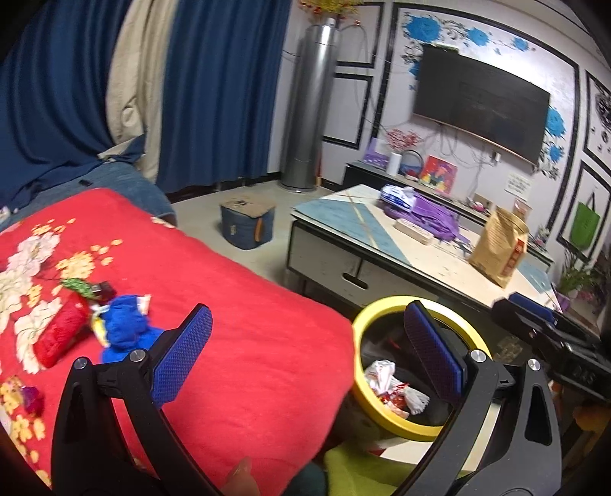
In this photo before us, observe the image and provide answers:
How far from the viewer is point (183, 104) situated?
136.8 centimetres

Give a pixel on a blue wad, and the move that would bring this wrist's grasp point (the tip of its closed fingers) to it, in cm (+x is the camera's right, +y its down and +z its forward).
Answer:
[122, 328], offset (-14.5, 3.3, 0.5)

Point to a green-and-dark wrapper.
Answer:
[88, 288]

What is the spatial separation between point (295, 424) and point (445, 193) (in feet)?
6.881

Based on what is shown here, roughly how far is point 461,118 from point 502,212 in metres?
1.412

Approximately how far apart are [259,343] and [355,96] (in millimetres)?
2477

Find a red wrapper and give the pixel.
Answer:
[61,336]

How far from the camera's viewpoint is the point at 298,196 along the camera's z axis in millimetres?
2291

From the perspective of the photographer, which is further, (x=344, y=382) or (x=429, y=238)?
(x=429, y=238)

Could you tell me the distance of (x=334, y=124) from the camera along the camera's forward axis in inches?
89.81

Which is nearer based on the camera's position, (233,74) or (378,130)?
(233,74)

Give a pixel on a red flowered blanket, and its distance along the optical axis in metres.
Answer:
[248, 324], 0.228 metres

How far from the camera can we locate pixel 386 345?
0.442 meters

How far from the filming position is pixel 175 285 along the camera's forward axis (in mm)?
255

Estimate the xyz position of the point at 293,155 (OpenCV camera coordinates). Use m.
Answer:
(-0.120, -0.883, 2.276)

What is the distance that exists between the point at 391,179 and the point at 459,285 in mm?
1311

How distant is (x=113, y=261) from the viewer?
0.254m

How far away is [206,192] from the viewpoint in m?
2.007

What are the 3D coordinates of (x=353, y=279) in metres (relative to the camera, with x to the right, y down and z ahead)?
(0.172, 0.134, 0.832)

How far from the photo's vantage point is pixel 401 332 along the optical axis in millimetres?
419

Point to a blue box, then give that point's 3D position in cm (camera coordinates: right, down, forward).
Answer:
(248, 225), at (-31.6, -9.6, 128.8)

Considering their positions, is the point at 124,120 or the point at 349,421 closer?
the point at 349,421
